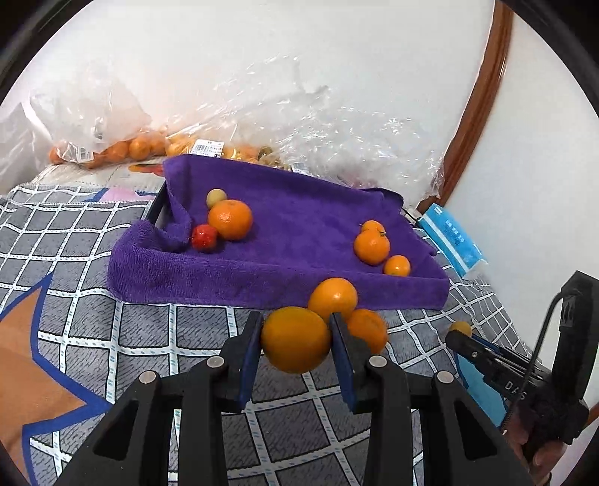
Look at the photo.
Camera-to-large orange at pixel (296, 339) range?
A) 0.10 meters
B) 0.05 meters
A
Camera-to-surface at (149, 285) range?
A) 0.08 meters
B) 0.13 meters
B
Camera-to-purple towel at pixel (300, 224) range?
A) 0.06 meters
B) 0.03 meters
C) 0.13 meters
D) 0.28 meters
D
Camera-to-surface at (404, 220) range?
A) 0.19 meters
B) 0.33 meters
B
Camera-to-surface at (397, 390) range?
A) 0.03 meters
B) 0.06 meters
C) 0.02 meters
B
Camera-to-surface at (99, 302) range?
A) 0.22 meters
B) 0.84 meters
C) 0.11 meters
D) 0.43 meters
C
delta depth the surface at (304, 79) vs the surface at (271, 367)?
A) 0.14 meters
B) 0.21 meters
B
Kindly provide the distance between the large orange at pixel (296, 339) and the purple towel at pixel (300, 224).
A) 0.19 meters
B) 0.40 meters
A
